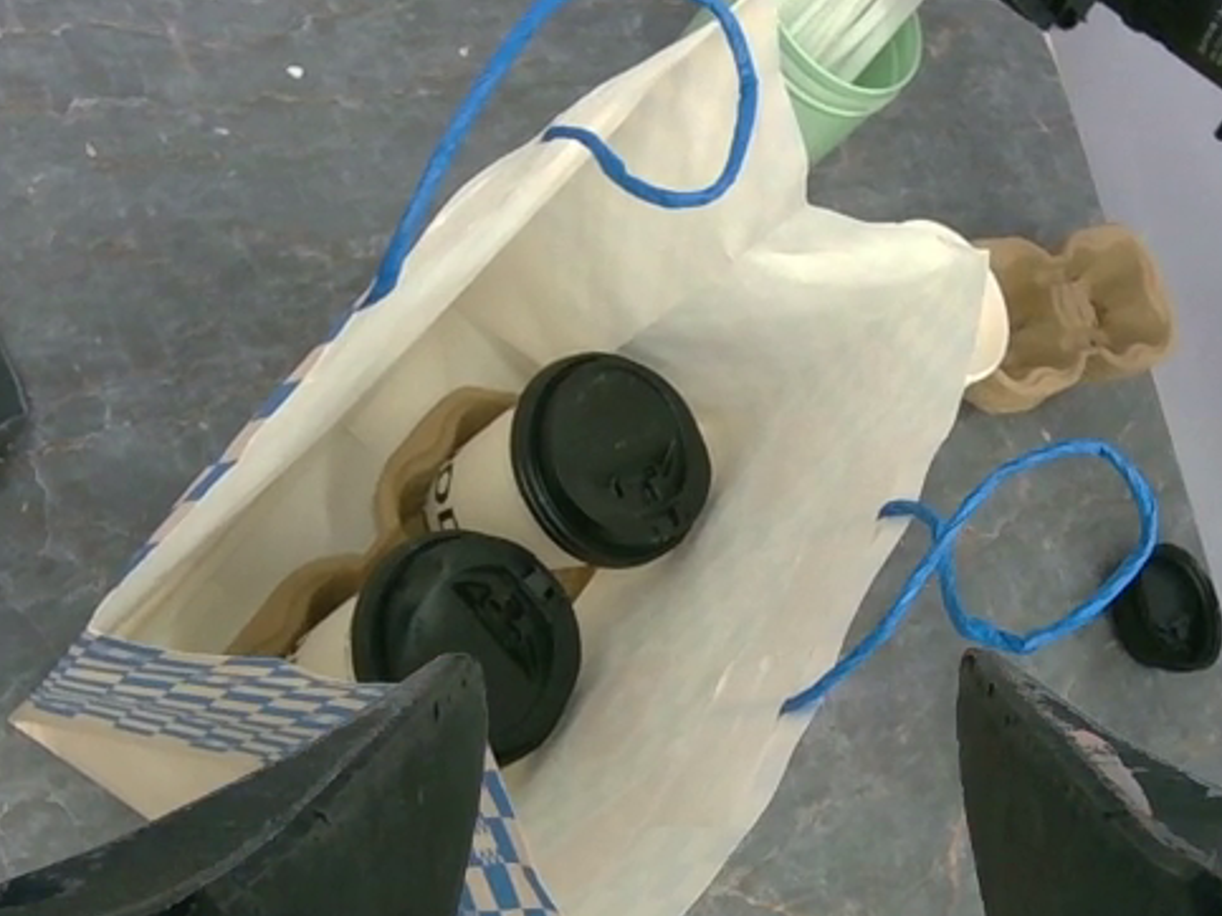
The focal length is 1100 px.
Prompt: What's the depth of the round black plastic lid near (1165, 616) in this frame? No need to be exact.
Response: 0.78 meters

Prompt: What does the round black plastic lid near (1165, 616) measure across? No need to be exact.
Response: 0.08 meters

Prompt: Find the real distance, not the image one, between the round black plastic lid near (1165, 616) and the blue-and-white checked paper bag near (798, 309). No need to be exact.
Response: 0.49 meters

